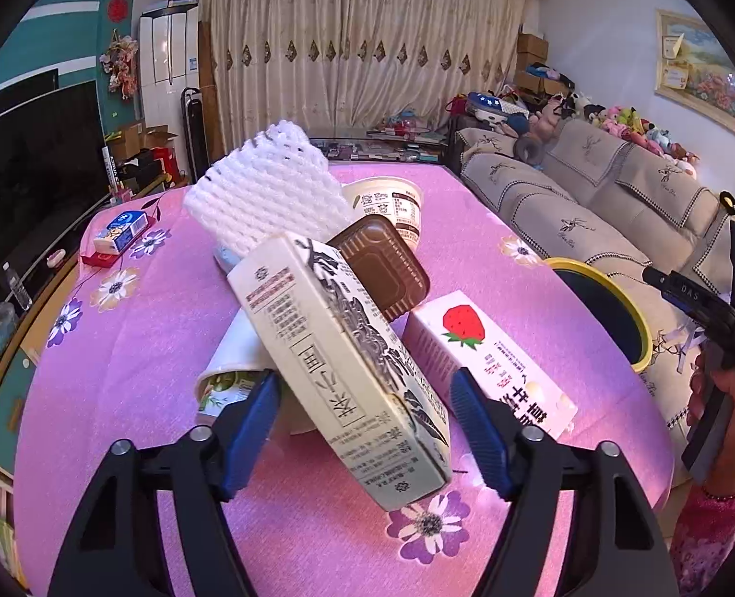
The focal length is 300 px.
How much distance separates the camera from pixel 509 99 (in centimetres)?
200.9

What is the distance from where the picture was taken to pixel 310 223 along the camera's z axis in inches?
7.10

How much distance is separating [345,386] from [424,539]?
112 mm

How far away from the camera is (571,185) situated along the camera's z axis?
1.50 metres

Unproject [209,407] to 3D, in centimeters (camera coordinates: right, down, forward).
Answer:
(-6.8, 4.7, 10.8)

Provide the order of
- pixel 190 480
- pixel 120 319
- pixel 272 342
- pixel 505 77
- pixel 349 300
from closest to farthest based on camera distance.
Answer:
pixel 190 480 < pixel 272 342 < pixel 349 300 < pixel 120 319 < pixel 505 77

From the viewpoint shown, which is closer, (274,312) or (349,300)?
(274,312)

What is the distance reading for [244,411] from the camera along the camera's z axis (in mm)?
81

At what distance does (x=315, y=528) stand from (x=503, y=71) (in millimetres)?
3273

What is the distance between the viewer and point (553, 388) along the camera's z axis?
0.15m

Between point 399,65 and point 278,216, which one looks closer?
point 278,216

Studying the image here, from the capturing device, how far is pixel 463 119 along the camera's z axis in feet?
6.61

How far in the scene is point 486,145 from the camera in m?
1.79

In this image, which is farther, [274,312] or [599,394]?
[599,394]

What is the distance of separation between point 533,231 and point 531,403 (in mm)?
1346

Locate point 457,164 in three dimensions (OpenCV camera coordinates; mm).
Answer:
(722, -1063, 2100)

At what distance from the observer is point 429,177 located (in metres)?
0.45

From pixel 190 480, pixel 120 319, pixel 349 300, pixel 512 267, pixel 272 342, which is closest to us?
pixel 190 480

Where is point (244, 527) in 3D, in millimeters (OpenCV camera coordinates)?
(-66, 124, 113)

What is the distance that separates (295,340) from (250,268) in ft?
0.10

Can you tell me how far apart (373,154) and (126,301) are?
7.893 feet

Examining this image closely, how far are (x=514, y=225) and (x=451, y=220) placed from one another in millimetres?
1230

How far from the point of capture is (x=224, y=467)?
2.38 inches
